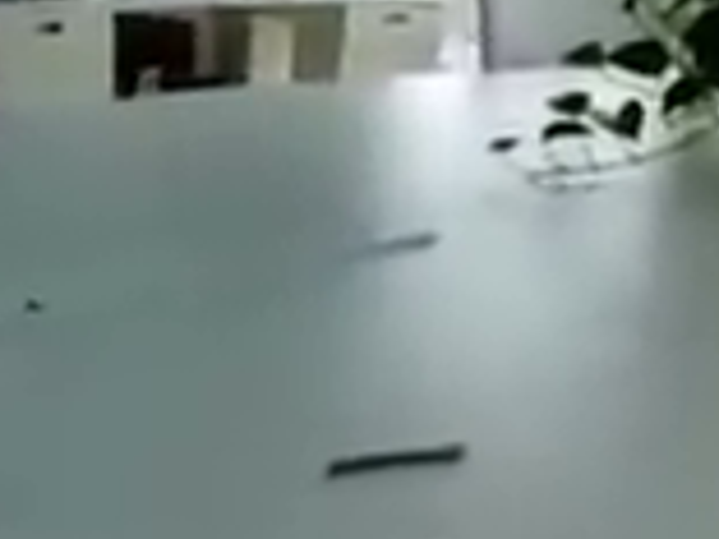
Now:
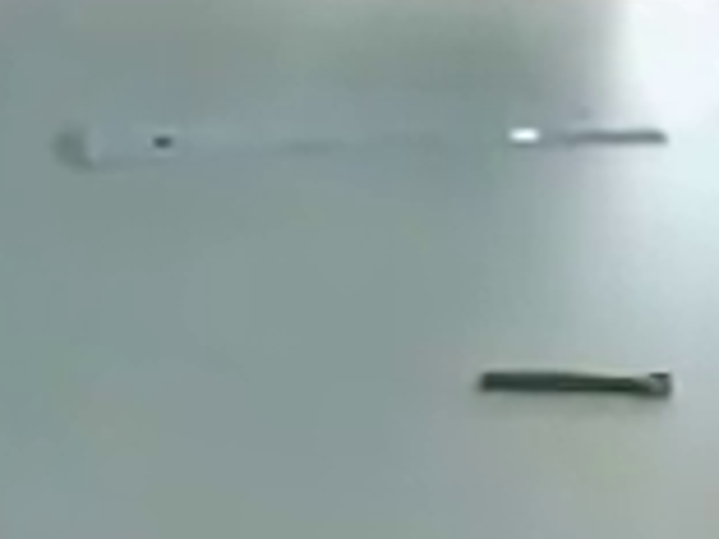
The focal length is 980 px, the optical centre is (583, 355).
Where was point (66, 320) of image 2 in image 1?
[13, 468]
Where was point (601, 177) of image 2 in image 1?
[392, 283]
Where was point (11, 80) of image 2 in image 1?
out of view
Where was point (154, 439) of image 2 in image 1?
out of view
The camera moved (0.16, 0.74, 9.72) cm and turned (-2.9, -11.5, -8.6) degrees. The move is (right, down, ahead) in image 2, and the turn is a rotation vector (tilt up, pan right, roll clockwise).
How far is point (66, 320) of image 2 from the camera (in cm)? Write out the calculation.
Match in image 1: (13, 468)
Lens distortion: too large to triangulate
Depth ≈ 24.5 cm
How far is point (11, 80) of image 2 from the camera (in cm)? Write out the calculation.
Match in image 1: out of view, so can't triangulate
Depth ≈ 44.7 cm
